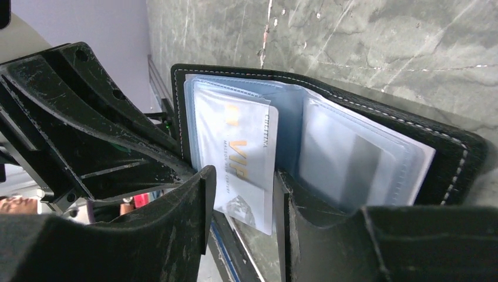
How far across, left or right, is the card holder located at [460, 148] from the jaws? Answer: 6.5cm right
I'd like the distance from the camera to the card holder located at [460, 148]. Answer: approximately 7.2cm
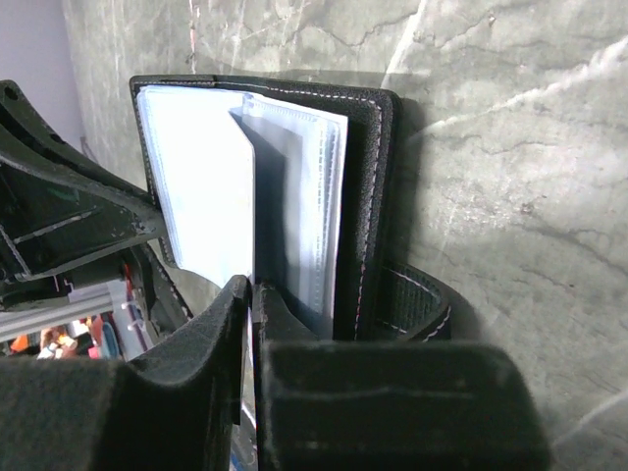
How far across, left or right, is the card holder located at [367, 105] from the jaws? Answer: 2.8cm right
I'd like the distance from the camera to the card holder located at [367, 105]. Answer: approximately 9.9cm
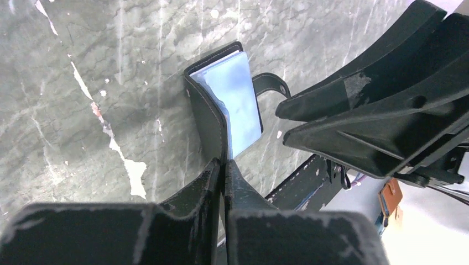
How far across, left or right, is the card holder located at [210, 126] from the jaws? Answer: 1.3cm left
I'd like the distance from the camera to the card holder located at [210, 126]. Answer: approximately 19.6cm
